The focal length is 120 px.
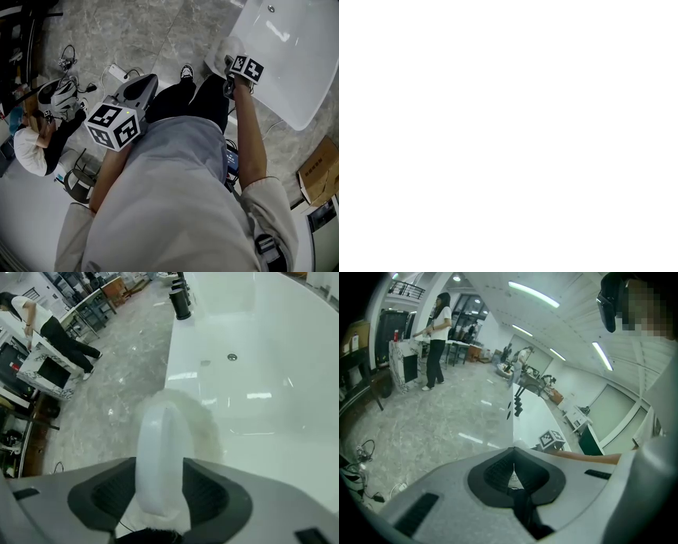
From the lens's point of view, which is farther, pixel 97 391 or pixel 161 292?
pixel 161 292

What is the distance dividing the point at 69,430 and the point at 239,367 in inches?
69.67

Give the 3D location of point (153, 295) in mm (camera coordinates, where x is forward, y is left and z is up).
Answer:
(2103, 337, 2666)

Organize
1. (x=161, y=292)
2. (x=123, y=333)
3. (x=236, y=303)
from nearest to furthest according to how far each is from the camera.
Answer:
(x=236, y=303)
(x=123, y=333)
(x=161, y=292)

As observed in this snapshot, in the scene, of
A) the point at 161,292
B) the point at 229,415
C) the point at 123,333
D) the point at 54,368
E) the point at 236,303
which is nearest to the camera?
the point at 229,415

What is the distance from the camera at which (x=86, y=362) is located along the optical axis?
1.331 m

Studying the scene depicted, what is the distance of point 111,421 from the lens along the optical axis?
975mm

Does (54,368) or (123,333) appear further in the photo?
(123,333)

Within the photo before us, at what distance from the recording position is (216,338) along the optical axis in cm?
82.4

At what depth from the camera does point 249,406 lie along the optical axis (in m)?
0.591

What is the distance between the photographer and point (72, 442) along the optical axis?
3.400ft

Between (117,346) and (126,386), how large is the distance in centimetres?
84.0

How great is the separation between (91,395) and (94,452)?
0.681 m

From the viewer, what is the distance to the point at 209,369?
2.424ft

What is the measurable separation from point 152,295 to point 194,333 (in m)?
3.060

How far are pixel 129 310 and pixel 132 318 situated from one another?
2.108ft

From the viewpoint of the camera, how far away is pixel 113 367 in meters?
1.284

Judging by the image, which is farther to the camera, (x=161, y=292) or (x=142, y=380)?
(x=161, y=292)

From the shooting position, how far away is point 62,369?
1.230 meters

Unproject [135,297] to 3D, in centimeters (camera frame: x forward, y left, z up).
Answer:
(251.6, 93.3, 317.6)

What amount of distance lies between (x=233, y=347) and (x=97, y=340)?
2445 mm

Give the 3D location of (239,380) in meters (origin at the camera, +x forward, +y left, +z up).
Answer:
(0.659, -0.425, 0.161)

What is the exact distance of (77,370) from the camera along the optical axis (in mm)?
1455
